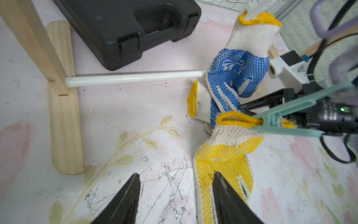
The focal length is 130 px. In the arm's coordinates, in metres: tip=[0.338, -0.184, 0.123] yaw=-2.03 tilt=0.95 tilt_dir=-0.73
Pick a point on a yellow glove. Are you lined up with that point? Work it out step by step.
Yellow glove: pixel (222, 166)
Going straight down, the gripper lands at: (151, 175)
Gap right in the picture ≈ 0.123 m
Gap up in the picture ≈ 0.012 m
Picture right, in the arm's axes = (cos(yaw), sin(yaw)) = (cos(-2.03), sin(-2.03)) = (-0.443, -0.896)
Picture up, in the arm's axes = (-sin(yaw), cos(yaw)) = (0.896, -0.443)
Move = gap right · picture right + gap up · picture up = 0.123 · (-0.443, -0.896) + 0.012 · (0.896, -0.443) = (-0.044, -0.116) m
New position = tip + move = (0.338, -0.184) + (-0.044, -0.116) = (0.294, -0.300) m
Distance to move = √((-0.044)² + (-0.116)²) = 0.124 m
Lined up (within 0.02 m)? 0.124 ≥ 0.02, so no
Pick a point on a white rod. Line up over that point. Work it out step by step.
White rod: pixel (135, 77)
Going straight down, the gripper lands at: (151, 175)
Gap right in the picture ≈ -0.042 m
Gap up in the picture ≈ 0.137 m
Picture right, in the arm's axes = (cos(yaw), sin(yaw)) = (cos(-2.03), sin(-2.03)) = (-0.443, -0.896)
Picture up, in the arm's axes = (-sin(yaw), cos(yaw)) = (0.896, -0.443)
Move = gap right · picture right + gap up · picture up = -0.042 · (-0.443, -0.896) + 0.137 · (0.896, -0.443) = (0.141, -0.023) m
New position = tip + move = (0.338, -0.184) + (0.141, -0.023) = (0.479, -0.207) m
Distance to move = √(0.141² + (-0.023)²) = 0.143 m
Lined up already (within 0.02 m)? 0.143 ≥ 0.02, so no
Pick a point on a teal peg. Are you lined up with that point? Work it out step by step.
Teal peg: pixel (274, 120)
Going straight down, the gripper lands at: (151, 175)
Gap right in the picture ≈ 0.109 m
Gap up in the picture ≈ 0.053 m
Picture right, in the arm's axes = (cos(yaw), sin(yaw)) = (cos(-2.03), sin(-2.03)) = (-0.443, -0.896)
Picture up, in the arm's axes = (-sin(yaw), cos(yaw)) = (0.896, -0.443)
Move = gap right · picture right + gap up · picture up = 0.109 · (-0.443, -0.896) + 0.053 · (0.896, -0.443) = (-0.001, -0.121) m
New position = tip + move = (0.338, -0.184) + (-0.001, -0.121) = (0.337, -0.305) m
Distance to move = √((-0.001)² + (-0.121)²) = 0.121 m
Lined up (within 0.02 m)? 0.121 ≥ 0.02, so no
